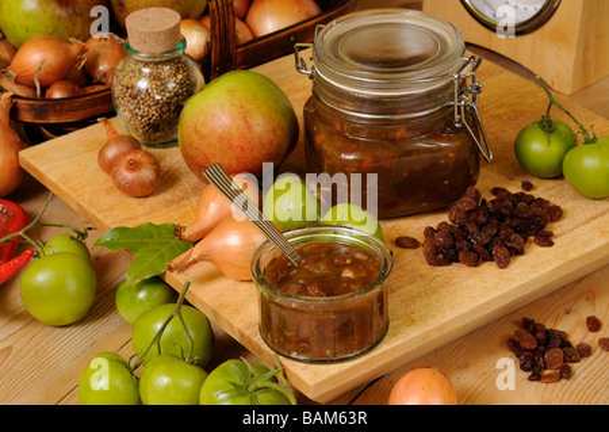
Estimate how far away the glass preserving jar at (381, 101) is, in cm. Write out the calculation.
Edges: (393, 10), (393, 217)
Real size ≈ 13.1 cm
Size in the image = 217 − 10 = 207 px
Focal length ≈ 1730 px
Depth = focal length × real size / size in the image = 1730 × 13.1 / 207 = 109.5 cm
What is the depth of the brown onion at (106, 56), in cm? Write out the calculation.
Edges: (108, 33), (108, 85)
Real size ≈ 3.8 cm
Size in the image = 85 − 33 = 52 px
Depth = focal length × real size / size in the image = 1730 × 3.8 / 52 = 126.4 cm
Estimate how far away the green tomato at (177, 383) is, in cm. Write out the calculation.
Edges: (139, 379), (205, 379)
Real size ≈ 3.9 cm
Size in the image = 205 − 139 = 66 px
Depth = focal length × real size / size in the image = 1730 × 3.9 / 66 = 102.2 cm
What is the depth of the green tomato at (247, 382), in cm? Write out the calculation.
Edges: (199, 392), (293, 392)
Real size ≈ 5.4 cm
Size in the image = 293 − 199 = 94 px
Depth = focal length × real size / size in the image = 1730 × 5.4 / 94 = 99.4 cm
